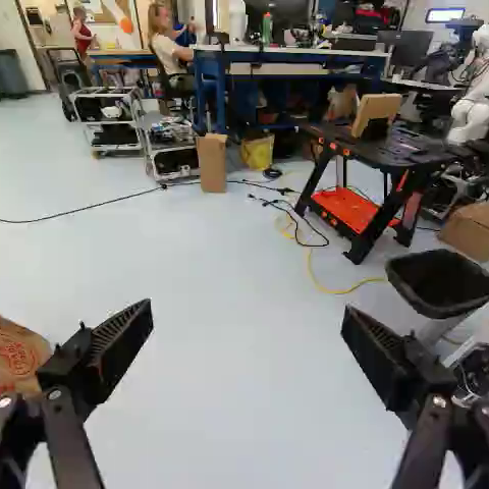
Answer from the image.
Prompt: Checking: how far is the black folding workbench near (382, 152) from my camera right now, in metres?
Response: 1.304 m

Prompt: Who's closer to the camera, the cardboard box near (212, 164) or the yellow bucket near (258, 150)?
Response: the cardboard box

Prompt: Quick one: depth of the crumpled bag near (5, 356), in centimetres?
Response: 82.7 cm

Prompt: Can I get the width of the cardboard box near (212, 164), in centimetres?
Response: 23.6 cm

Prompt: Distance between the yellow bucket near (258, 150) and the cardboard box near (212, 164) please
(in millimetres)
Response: 666 mm

